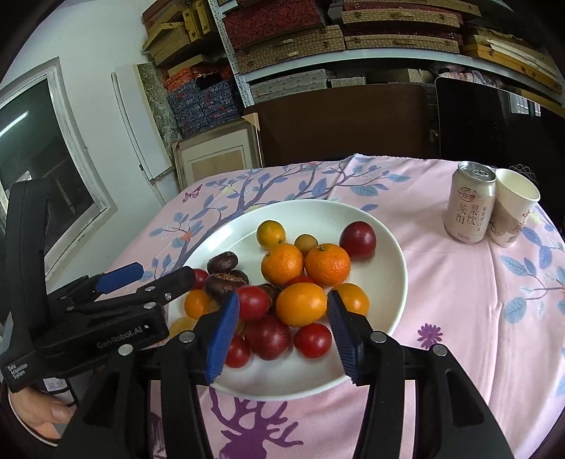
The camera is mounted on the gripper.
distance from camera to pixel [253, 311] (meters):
0.158
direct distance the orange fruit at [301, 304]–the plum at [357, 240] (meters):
0.094
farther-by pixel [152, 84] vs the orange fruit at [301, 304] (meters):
0.802
